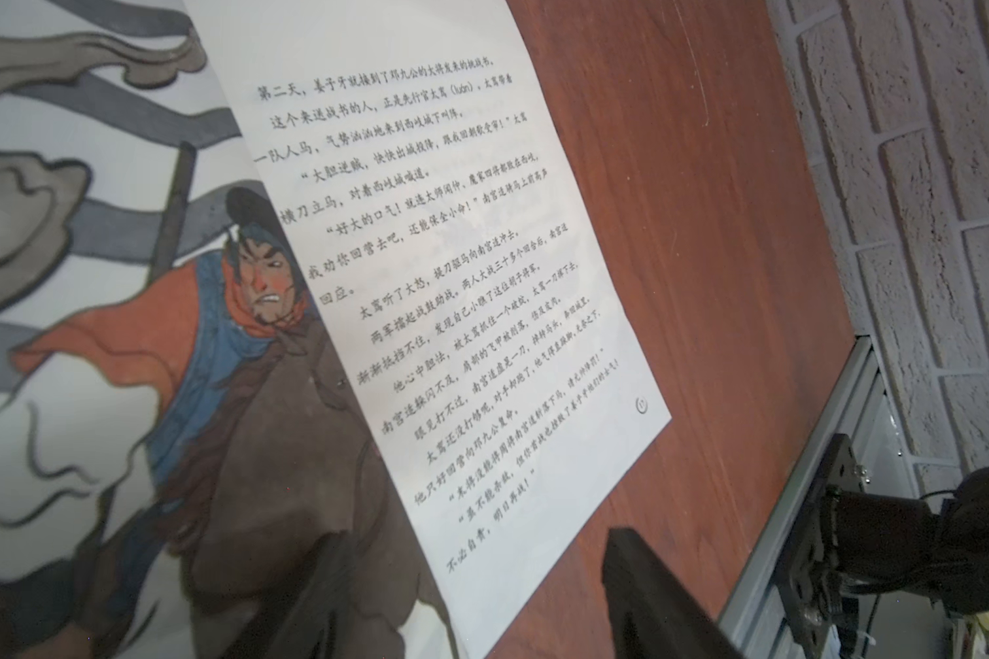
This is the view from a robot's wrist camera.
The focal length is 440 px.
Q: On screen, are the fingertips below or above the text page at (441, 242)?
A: below
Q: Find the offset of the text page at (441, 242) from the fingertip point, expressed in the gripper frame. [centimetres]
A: 1.7 cm left, 2.6 cm up, 9.6 cm forward
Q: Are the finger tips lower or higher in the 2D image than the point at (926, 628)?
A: higher
